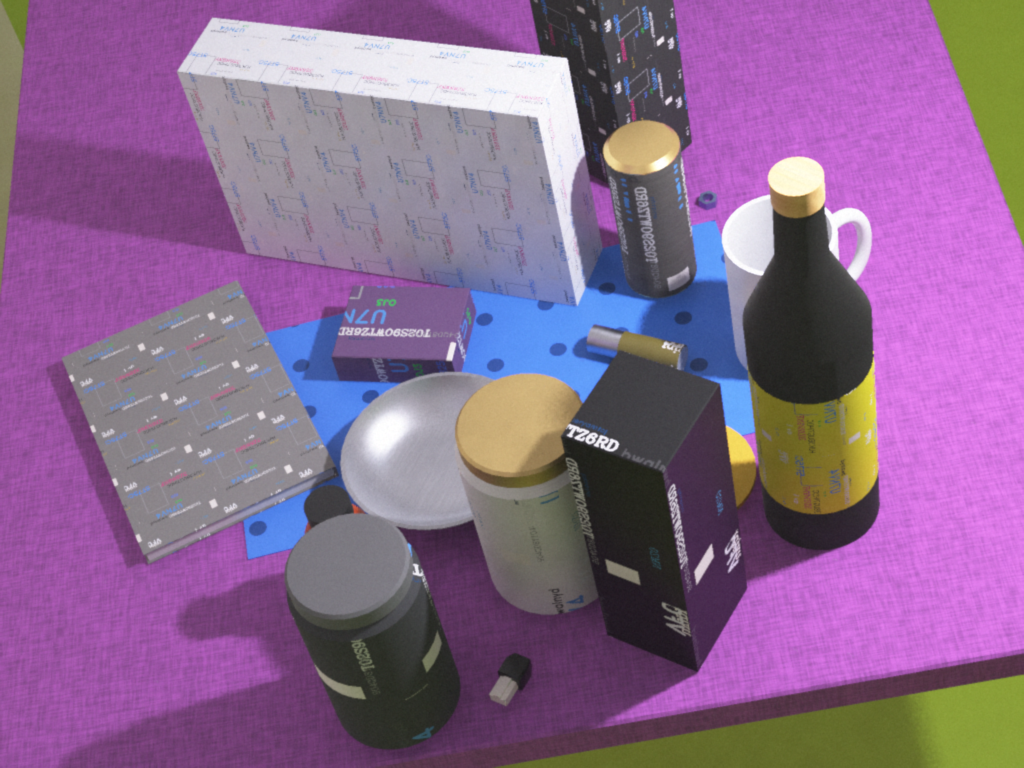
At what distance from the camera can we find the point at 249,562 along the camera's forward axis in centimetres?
135.0

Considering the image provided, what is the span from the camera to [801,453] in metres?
1.204

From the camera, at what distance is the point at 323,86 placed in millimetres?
1365

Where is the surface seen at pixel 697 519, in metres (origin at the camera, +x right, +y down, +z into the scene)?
(0.108, 0.079, 1.149)

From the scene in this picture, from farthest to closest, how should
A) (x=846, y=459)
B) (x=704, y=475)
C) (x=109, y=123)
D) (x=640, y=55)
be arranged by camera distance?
(x=109, y=123) → (x=640, y=55) → (x=846, y=459) → (x=704, y=475)

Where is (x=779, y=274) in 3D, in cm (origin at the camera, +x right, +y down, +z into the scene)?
(15.2, -6.2, 112.2)

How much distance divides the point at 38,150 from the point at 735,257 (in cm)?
64.8

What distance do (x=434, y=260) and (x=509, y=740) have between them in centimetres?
40.0

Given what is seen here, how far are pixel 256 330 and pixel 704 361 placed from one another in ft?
1.106

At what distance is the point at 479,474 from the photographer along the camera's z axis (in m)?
1.182

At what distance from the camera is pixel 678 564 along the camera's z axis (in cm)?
114.6

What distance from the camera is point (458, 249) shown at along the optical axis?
4.750 feet

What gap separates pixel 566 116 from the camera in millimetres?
1361

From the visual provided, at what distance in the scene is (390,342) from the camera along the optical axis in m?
1.420

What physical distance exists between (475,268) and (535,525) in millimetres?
312

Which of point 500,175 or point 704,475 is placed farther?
point 500,175

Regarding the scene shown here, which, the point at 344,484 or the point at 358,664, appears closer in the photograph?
the point at 358,664
